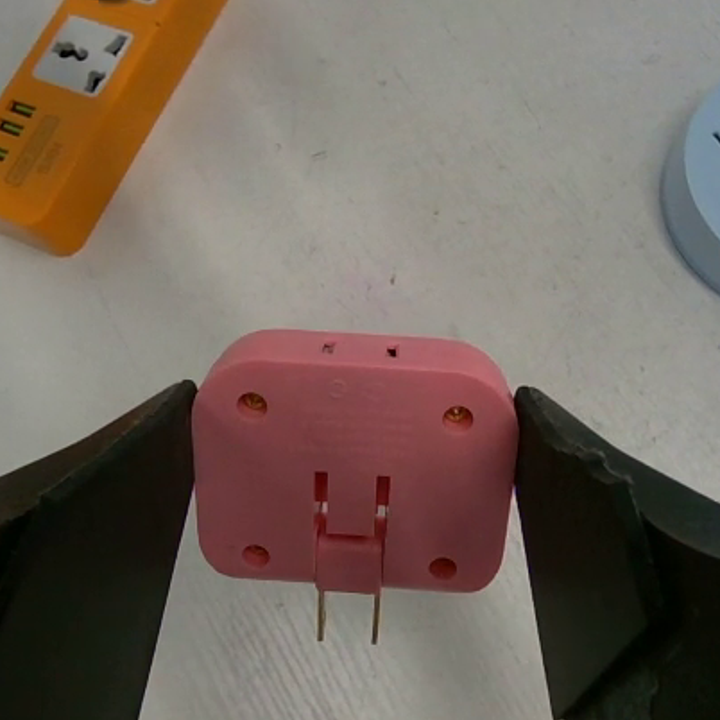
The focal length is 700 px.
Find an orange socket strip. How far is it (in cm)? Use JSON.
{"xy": [40, 171], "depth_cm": 28.0}
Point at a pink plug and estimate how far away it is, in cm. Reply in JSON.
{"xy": [355, 457], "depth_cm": 13.9}
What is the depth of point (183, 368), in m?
0.28
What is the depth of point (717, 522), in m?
0.08
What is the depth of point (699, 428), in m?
0.26
